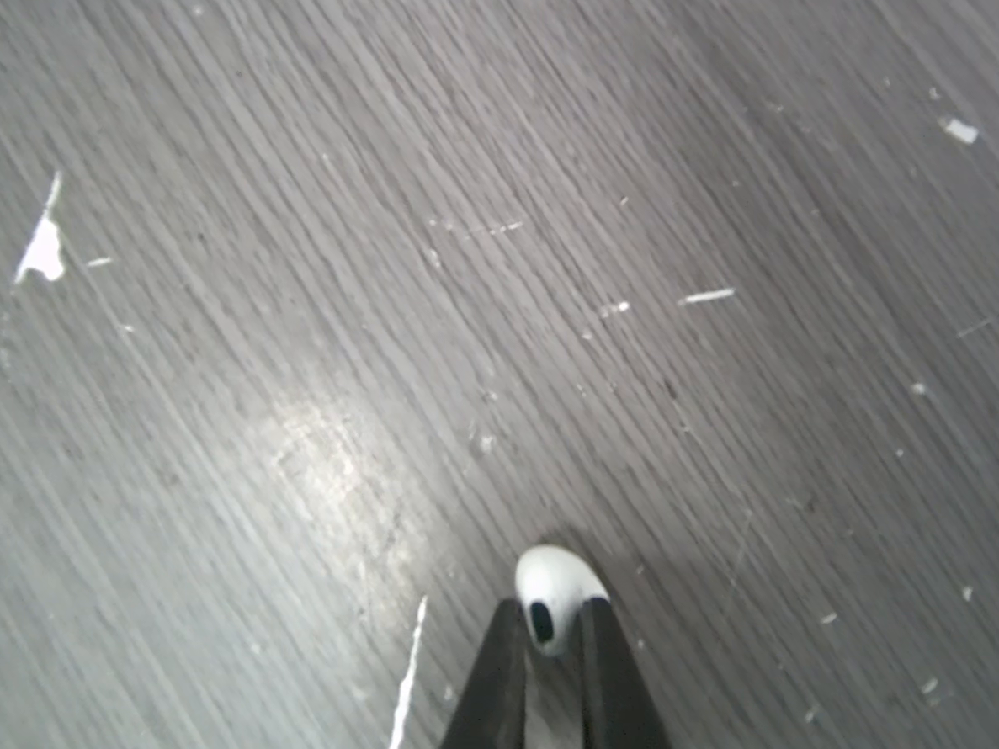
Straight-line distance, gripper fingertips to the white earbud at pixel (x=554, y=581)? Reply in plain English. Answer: Distance from the fingertips to the white earbud at pixel (x=554, y=581): 0.3 in.
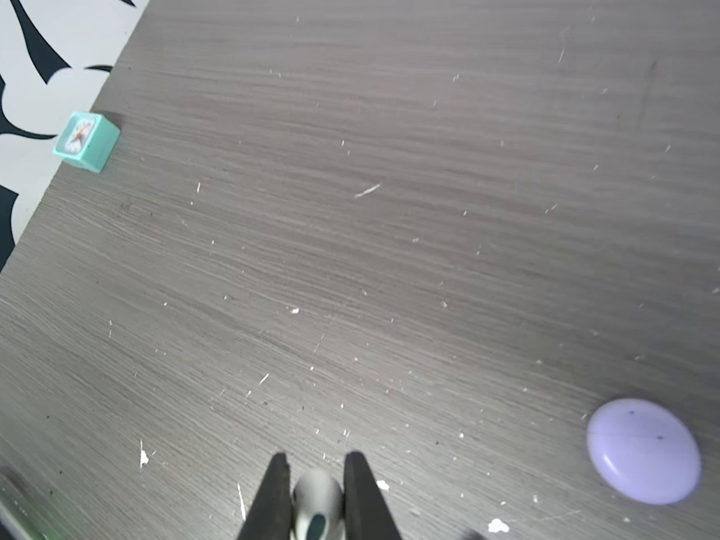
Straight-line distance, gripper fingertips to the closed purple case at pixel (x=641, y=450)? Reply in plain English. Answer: Distance from the fingertips to the closed purple case at pixel (x=641, y=450): 8.3 in.
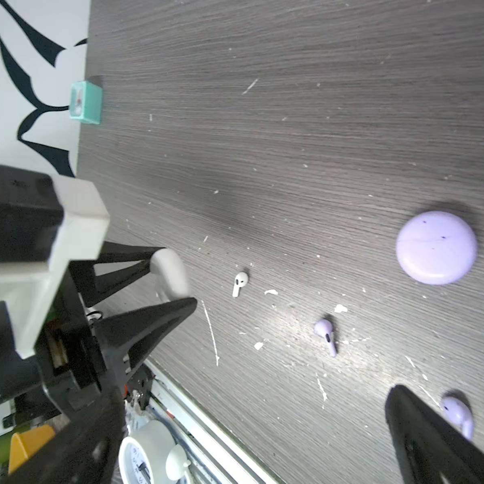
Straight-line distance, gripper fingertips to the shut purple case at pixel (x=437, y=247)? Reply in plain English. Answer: Distance from the fingertips to the shut purple case at pixel (x=437, y=247): 6.4 in.
